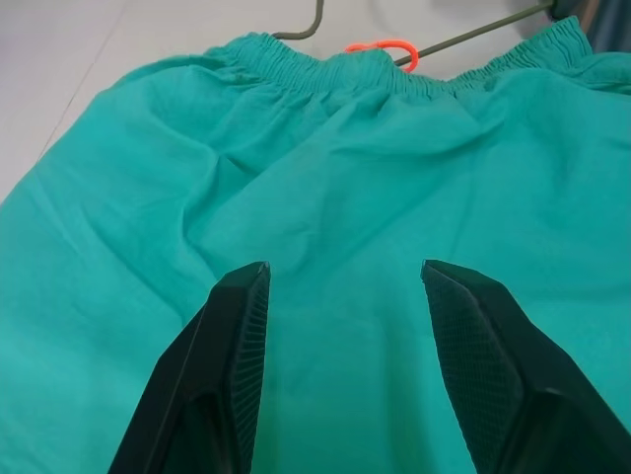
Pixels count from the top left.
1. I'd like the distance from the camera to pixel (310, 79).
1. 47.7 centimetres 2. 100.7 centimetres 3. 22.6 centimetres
3
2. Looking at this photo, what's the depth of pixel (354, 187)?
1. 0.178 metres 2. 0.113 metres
1
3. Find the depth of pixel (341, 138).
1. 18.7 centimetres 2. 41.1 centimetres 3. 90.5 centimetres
1
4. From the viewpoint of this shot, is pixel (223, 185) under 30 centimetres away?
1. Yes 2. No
1
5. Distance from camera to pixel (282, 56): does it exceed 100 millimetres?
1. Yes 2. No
1
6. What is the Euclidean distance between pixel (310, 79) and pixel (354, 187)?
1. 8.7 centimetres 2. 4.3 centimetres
1
